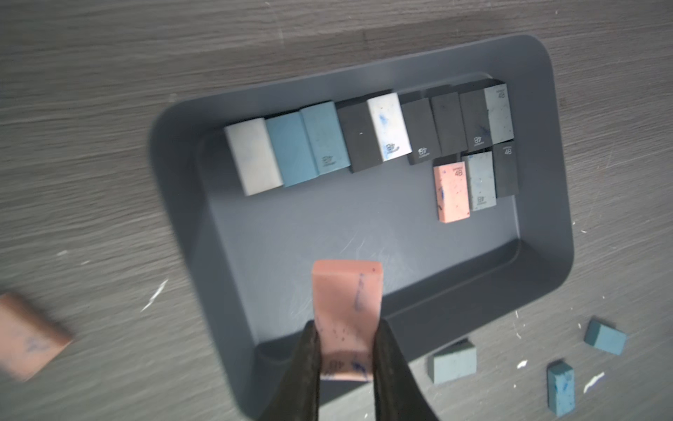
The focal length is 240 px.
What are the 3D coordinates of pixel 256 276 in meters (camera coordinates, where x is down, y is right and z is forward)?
(0.051, -0.064, 0.173)

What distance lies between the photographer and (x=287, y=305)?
180 mm

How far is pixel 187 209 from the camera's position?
0.140 m

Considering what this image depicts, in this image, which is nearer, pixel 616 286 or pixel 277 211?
pixel 277 211

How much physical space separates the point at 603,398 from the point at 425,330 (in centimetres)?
29.1

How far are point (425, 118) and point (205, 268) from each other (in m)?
0.182

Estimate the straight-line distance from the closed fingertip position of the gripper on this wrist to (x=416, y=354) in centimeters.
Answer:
10.1

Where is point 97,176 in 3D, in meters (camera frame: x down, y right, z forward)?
(-0.015, -0.154, 0.147)

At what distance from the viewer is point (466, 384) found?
228 millimetres

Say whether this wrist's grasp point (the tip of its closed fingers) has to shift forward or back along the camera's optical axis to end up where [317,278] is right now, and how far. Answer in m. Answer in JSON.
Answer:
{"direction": "back", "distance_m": 0.017}

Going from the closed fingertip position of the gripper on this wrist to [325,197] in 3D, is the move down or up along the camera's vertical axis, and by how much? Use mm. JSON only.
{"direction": "up", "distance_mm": 54}

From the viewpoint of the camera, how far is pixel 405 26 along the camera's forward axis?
0.186 m

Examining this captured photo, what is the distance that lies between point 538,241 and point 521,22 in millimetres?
187

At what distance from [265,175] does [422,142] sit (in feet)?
0.391

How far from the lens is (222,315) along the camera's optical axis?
0.485 feet

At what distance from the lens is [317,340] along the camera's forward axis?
84 mm

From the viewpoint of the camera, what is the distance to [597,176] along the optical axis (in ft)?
0.822

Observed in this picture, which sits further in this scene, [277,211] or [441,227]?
[441,227]

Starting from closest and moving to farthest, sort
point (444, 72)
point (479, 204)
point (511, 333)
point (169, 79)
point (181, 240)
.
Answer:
point (181, 240) < point (169, 79) < point (444, 72) < point (479, 204) < point (511, 333)

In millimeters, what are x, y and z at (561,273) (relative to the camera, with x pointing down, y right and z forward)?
(56, 182, 195)

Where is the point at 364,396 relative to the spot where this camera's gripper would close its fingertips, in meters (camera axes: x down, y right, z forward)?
(0.106, 0.019, 0.107)

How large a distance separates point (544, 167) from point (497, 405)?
0.738 feet

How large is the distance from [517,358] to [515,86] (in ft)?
0.809

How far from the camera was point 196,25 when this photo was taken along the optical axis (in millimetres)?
153

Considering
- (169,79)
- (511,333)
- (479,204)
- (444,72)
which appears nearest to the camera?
(169,79)

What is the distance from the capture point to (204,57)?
15.6 centimetres

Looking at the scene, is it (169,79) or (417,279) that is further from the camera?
(417,279)
